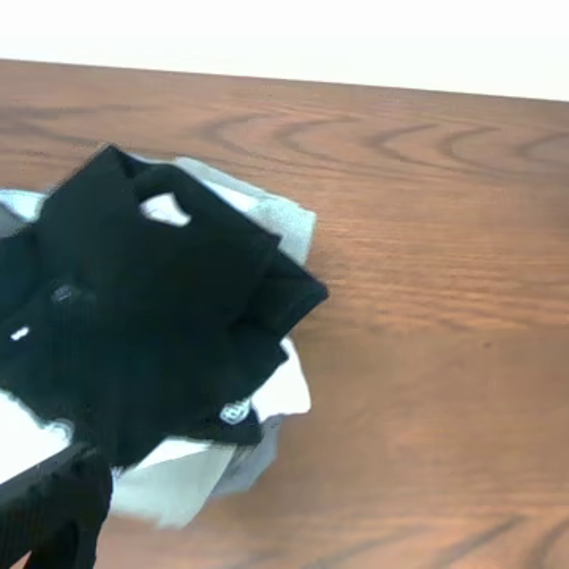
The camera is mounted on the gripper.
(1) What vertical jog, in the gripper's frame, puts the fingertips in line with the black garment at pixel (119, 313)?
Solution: down 8.5 centimetres
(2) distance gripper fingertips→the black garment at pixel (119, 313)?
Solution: ~26.8 centimetres
